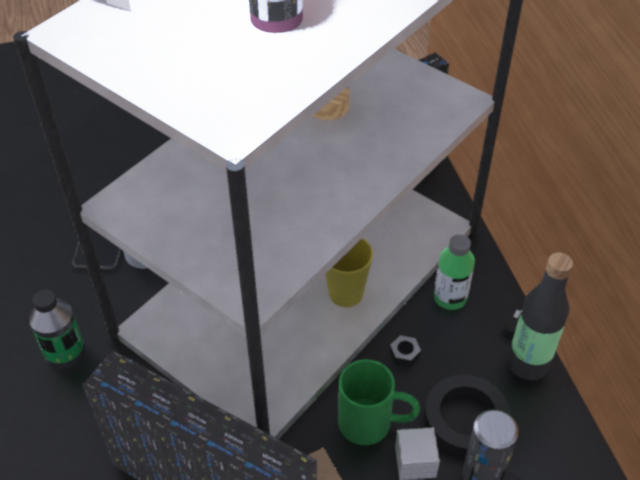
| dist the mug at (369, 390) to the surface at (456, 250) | 0.23 m |
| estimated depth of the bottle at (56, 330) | 1.23 m |
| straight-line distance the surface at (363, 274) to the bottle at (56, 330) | 0.43 m |
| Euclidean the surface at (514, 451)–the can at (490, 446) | 0.16 m |
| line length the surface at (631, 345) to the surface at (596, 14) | 0.55 m |
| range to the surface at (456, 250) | 1.27 m |
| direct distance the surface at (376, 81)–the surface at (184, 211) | 0.35 m |
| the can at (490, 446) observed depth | 1.07 m |
